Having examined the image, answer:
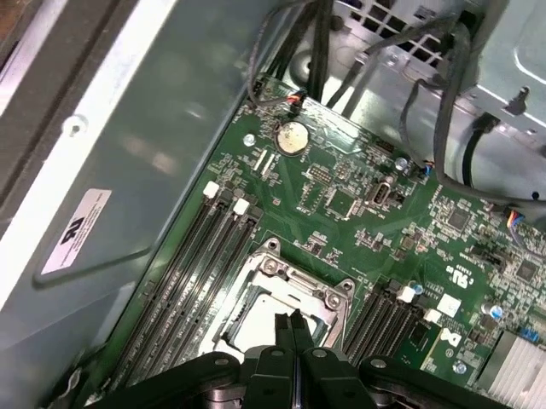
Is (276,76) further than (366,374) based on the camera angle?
Yes

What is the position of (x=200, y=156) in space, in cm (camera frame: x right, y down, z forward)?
(-4.3, -3.3, 20.5)

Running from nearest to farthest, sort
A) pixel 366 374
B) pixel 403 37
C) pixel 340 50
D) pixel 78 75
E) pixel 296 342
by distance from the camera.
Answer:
pixel 78 75, pixel 366 374, pixel 296 342, pixel 403 37, pixel 340 50

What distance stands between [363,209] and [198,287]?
0.389ft

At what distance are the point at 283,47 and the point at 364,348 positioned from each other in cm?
21.1

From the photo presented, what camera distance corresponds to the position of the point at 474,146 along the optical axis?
226 mm

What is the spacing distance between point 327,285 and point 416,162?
0.315ft

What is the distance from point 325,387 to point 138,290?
164 mm

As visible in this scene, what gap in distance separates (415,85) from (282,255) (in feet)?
0.475

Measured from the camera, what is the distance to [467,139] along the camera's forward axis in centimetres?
23.7

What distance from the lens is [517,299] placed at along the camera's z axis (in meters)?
0.225

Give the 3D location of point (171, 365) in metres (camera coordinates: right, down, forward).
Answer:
(-0.064, 0.099, 0.216)

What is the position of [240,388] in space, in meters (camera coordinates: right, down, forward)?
(-0.010, 0.054, 0.103)

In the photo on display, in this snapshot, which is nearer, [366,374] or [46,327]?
[366,374]

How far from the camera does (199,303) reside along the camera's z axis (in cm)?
21.6

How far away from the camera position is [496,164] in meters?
0.237

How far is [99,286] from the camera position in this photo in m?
0.155

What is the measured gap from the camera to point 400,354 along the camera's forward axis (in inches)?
8.35

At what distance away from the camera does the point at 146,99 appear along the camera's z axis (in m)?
0.104

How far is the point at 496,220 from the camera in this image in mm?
224

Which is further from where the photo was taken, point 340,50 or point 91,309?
point 340,50

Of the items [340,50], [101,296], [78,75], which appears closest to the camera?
[78,75]

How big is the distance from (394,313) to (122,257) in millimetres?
169
